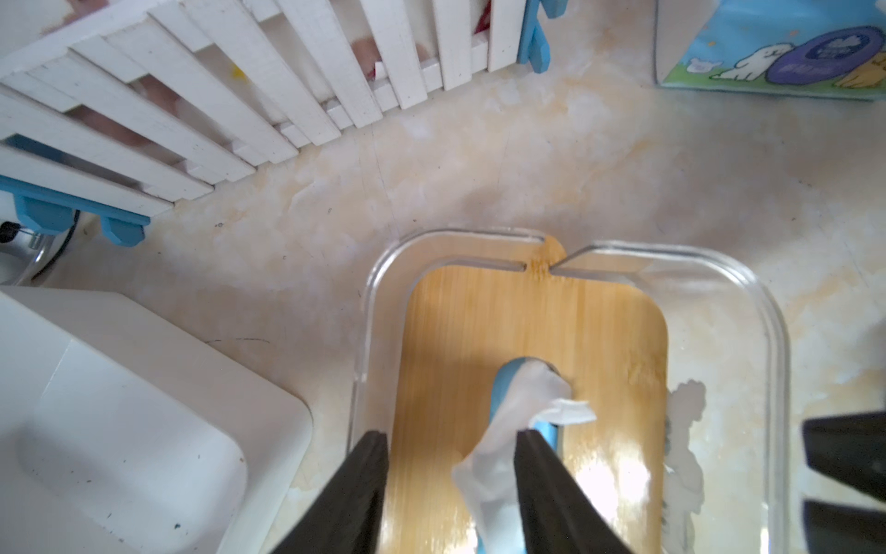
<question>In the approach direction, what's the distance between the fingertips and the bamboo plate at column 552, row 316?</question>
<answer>4.3 cm</answer>
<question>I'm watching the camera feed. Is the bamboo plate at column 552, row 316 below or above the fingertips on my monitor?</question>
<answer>above</answer>
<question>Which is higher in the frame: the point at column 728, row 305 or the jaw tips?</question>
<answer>the point at column 728, row 305</answer>
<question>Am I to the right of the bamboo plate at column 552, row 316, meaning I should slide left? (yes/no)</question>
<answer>no</answer>
